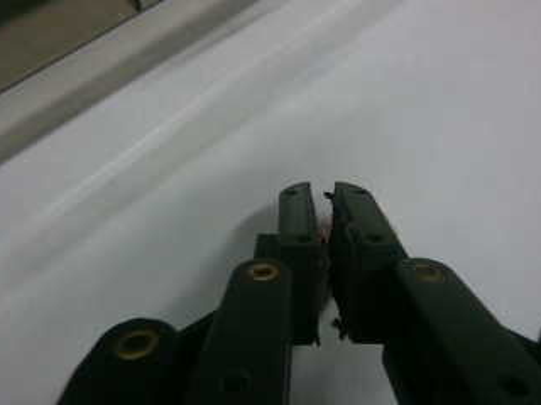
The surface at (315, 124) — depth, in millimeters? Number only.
131

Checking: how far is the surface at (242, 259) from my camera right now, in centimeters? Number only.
11.3

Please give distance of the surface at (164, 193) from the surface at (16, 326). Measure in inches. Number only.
2.2

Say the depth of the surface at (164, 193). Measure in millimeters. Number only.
121

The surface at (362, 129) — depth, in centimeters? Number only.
13.0

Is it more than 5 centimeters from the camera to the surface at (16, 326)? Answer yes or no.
Yes

